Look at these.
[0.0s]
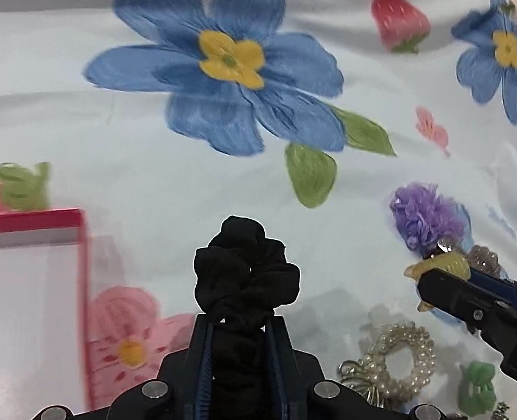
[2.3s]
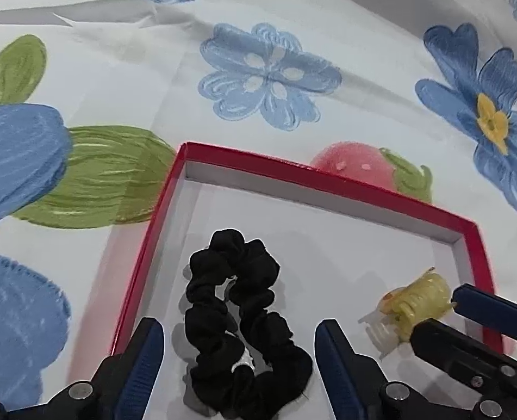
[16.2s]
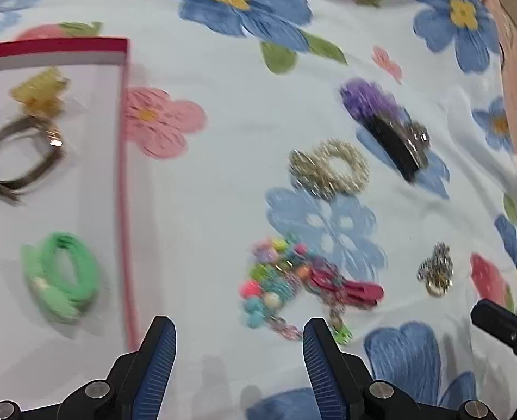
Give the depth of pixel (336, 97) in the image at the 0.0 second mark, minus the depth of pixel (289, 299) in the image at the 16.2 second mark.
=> 17.5 centimetres
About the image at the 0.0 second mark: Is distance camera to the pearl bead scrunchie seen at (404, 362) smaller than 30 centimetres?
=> yes
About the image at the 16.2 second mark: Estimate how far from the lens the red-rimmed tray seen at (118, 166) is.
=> 20.8 centimetres
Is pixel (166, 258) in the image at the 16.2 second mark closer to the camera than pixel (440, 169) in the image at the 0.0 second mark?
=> yes
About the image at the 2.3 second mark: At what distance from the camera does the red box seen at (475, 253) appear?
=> 20.2 centimetres
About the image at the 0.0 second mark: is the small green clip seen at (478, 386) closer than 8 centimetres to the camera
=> no
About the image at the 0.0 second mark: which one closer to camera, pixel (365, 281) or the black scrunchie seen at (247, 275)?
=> the black scrunchie seen at (247, 275)
